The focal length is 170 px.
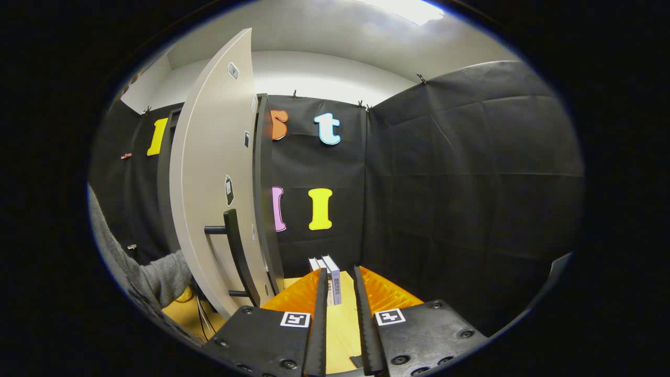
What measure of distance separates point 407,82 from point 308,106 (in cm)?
136.2

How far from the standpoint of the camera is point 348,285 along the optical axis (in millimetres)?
736

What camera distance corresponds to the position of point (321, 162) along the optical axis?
3.360ft

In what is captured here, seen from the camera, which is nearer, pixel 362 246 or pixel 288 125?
pixel 288 125

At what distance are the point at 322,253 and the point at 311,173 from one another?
1.959 ft

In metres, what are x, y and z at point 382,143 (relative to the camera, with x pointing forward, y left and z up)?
(1.000, -0.295, 0.353)

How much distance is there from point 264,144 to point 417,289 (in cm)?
107.8

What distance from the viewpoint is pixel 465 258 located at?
1.685 feet

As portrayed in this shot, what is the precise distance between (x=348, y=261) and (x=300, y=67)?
176.6cm

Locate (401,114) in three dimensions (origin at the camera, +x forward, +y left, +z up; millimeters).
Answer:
(837, -387, 522)

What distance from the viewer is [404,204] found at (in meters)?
0.866

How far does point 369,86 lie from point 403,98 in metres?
0.616

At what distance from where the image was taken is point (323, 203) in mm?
1040

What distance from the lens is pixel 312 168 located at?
3.299ft

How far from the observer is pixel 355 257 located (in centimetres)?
112.9

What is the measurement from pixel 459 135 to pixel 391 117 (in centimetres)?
49.3

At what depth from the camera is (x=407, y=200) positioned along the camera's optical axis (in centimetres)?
85.1

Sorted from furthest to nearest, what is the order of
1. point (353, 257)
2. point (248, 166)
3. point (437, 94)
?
point (353, 257)
point (437, 94)
point (248, 166)

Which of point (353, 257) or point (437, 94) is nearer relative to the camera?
point (437, 94)

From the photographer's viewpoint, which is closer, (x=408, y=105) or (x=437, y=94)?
(x=437, y=94)

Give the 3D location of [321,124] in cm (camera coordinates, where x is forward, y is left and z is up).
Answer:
(101.6, 9.8, 50.3)

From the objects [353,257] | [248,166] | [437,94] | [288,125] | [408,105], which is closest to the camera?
[248,166]

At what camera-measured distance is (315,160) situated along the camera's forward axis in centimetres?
101.1
